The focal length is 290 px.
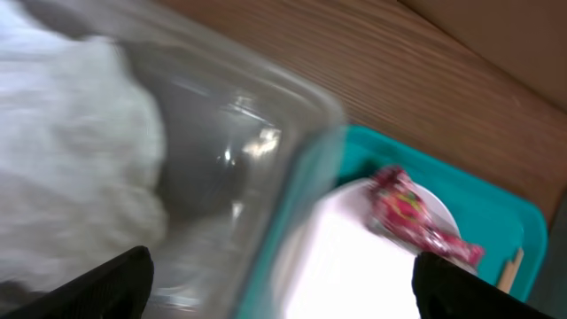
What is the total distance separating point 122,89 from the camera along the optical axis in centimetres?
17.4

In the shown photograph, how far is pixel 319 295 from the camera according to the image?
25.5 centimetres

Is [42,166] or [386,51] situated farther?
[386,51]

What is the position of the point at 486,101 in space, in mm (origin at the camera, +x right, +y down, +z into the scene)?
(205, -60, 288)

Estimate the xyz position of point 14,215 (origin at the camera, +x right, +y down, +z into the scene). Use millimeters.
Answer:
(-161, 33, 170)

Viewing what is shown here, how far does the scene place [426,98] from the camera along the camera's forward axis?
26.8 centimetres

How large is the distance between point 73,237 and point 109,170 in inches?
1.92

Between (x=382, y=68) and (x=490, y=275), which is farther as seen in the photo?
(x=490, y=275)

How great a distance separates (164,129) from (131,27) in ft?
0.235

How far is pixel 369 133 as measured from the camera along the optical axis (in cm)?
24.2

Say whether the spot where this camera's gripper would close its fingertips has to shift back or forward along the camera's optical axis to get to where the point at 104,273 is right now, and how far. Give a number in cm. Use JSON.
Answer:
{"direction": "back", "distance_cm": 2.3}

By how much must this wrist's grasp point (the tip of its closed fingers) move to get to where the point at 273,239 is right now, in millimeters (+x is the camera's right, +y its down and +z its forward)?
(-8, 30, 137)

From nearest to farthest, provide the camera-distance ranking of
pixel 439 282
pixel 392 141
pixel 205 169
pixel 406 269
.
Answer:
pixel 439 282
pixel 205 169
pixel 392 141
pixel 406 269

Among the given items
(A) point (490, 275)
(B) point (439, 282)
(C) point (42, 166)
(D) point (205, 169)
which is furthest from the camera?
(A) point (490, 275)

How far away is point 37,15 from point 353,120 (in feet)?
0.761

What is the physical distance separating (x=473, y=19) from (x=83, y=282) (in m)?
0.302

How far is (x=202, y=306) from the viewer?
0.224 meters

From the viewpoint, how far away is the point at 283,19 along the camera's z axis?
0.223m

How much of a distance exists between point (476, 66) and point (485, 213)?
153 millimetres

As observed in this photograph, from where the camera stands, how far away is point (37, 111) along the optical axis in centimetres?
16.1

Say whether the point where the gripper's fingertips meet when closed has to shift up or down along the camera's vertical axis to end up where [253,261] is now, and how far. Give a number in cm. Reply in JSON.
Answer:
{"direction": "down", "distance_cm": 4.7}

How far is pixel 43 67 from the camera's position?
159 mm

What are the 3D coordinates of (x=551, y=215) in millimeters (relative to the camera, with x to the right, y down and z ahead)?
(314, 65, 334)

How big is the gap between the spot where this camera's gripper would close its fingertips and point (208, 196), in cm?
13.7

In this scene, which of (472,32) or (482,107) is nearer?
(472,32)

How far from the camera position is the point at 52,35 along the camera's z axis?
0.167 m

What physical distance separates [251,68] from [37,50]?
12.9 centimetres
